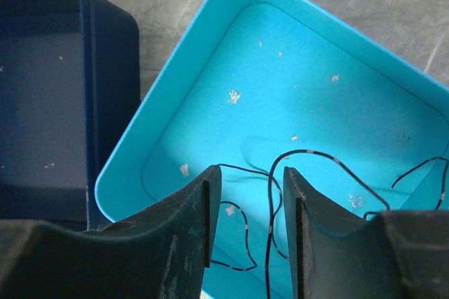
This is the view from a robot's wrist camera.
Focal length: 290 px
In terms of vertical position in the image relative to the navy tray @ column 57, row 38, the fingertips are further down.
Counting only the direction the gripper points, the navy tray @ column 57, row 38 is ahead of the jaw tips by 0.15 m.
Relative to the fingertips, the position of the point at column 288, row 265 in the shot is lower.
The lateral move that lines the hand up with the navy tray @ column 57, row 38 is 0.18 m to the left.
